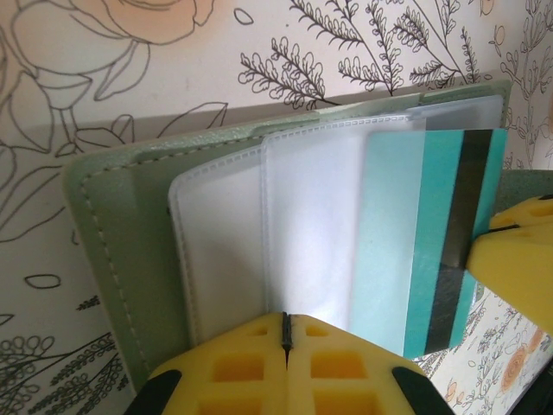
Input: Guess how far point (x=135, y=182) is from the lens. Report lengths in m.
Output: around 0.064 metres
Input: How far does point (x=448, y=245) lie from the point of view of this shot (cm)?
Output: around 11.5 centimetres
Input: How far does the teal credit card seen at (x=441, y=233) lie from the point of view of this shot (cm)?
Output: around 11.2 centimetres
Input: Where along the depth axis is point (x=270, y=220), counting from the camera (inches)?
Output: around 3.2 inches
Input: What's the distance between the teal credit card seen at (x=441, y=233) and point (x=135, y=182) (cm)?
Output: around 9.6 centimetres
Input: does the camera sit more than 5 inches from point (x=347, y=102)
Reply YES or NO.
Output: NO
